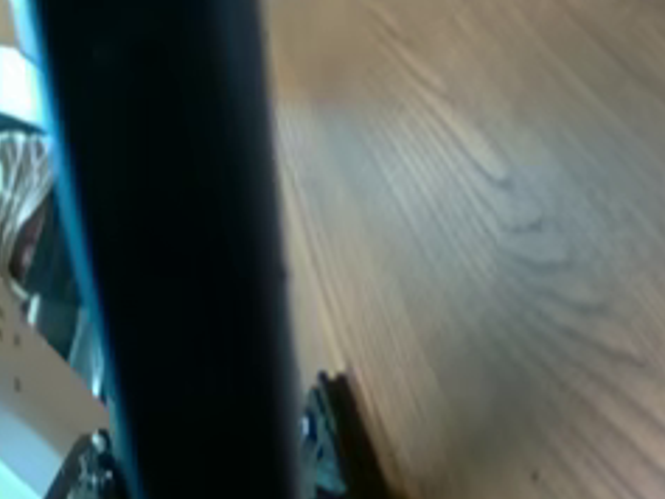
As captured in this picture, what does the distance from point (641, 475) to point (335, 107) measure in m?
0.407

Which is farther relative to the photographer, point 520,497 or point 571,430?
point 520,497

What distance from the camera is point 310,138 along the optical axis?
0.771 metres

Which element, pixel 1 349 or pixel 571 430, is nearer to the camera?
pixel 1 349

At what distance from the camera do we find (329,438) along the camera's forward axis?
0.608 meters

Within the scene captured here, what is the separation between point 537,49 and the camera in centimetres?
48.5

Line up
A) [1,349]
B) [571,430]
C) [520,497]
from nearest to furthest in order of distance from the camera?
[1,349], [571,430], [520,497]

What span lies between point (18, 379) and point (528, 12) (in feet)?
1.061

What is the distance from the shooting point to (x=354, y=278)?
65.6 cm

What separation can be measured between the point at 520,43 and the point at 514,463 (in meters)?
0.214

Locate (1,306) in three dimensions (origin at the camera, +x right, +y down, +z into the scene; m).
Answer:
(-0.124, 0.022, 0.331)

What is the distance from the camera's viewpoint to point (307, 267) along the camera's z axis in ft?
2.444

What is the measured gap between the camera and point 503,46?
20.33 inches

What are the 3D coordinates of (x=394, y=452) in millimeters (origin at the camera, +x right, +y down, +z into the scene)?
(34, 121, 579)

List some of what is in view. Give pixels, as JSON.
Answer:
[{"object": "phone", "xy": [124, 71]}]

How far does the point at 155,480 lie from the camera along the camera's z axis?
6.7cm

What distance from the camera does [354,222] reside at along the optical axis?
2.188ft

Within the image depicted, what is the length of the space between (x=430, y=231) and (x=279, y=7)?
1.377 ft
